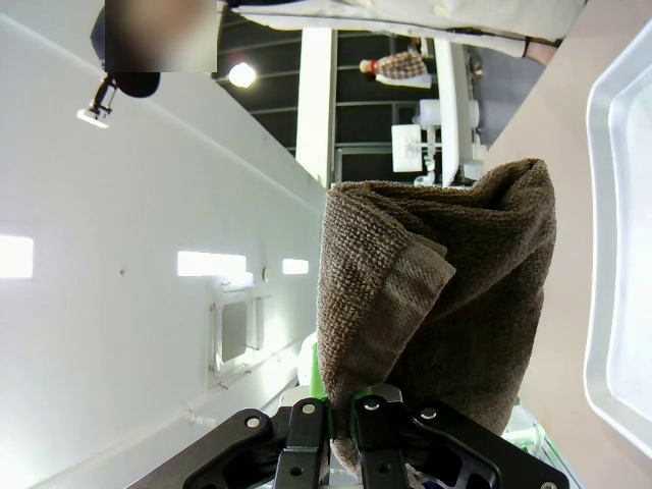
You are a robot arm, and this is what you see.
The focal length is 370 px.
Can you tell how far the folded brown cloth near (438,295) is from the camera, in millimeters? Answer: 101 mm
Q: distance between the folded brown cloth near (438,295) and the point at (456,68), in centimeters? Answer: 203.1 cm
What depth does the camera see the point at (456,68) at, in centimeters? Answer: 174.2 cm
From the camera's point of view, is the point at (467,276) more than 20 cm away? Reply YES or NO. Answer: NO
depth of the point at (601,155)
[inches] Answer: 12.9 in
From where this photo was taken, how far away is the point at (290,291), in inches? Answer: 177.0 in
